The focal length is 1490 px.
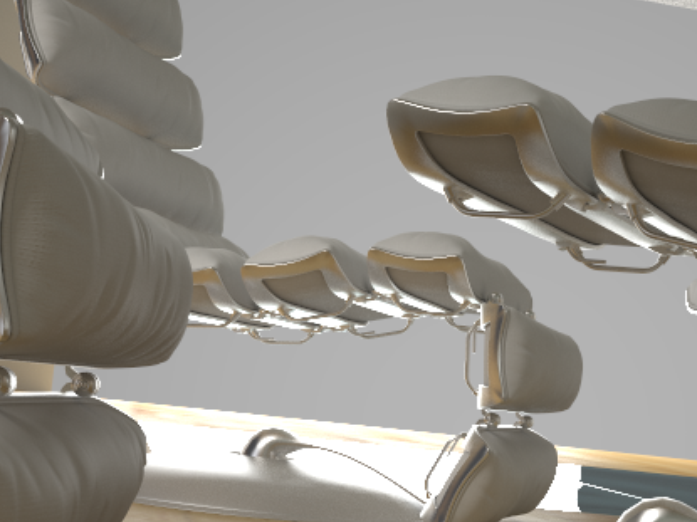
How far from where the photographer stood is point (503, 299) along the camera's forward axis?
77.3 inches

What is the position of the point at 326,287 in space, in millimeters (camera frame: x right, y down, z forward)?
(-28, 36, 1947)

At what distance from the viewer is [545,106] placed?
1.11 m

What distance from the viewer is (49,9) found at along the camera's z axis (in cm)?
205

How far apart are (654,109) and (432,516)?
34.7 inches

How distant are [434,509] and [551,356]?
26 centimetres

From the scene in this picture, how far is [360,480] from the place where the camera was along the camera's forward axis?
2.08 meters

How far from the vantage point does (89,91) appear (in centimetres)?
217

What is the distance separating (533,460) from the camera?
2.06 m

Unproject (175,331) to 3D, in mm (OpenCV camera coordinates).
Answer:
(-138, 58, 1215)

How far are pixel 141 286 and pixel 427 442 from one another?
5.06 meters

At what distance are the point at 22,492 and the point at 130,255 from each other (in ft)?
0.54

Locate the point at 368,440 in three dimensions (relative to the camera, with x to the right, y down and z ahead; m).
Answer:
(0.07, 0.66, 5.42)

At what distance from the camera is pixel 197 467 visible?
2.02m

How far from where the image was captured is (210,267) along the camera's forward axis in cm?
192

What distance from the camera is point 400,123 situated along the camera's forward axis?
1.14 metres
